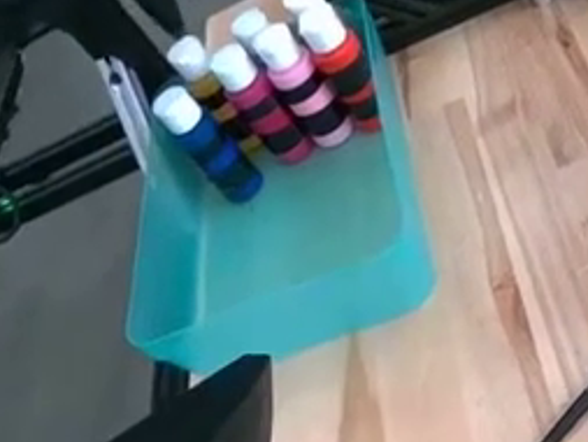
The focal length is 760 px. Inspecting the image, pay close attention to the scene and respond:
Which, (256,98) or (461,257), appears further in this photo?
(256,98)

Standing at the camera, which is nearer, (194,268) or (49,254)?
(194,268)

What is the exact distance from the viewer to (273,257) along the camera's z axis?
0.544 meters

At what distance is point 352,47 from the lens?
52.1 cm

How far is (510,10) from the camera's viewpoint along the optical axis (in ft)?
1.877

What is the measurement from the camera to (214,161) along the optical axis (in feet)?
1.861

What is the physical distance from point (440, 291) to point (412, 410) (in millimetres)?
77

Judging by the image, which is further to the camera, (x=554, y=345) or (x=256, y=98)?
(x=256, y=98)

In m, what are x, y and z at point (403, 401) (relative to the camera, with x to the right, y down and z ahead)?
(0.063, 0.102, 0.419)

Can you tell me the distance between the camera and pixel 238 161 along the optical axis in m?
0.581

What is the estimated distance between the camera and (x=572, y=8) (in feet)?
1.763

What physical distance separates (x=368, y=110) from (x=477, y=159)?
0.096 meters

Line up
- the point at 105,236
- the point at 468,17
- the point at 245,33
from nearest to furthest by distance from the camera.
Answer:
the point at 245,33, the point at 468,17, the point at 105,236

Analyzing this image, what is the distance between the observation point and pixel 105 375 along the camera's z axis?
6.058 feet

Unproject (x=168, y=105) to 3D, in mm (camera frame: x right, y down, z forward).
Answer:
(-85, -80, 540)

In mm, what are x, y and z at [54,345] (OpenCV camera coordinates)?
(-613, 325, 2020)

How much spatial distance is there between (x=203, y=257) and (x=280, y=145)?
0.337 feet

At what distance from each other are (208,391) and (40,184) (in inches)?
27.24

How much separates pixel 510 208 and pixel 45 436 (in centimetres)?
163.0

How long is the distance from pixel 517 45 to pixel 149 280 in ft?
1.020

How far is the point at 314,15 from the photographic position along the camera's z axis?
1.693 feet

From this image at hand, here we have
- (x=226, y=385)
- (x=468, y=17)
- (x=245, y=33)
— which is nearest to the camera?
(x=226, y=385)

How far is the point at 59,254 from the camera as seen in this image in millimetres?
2265
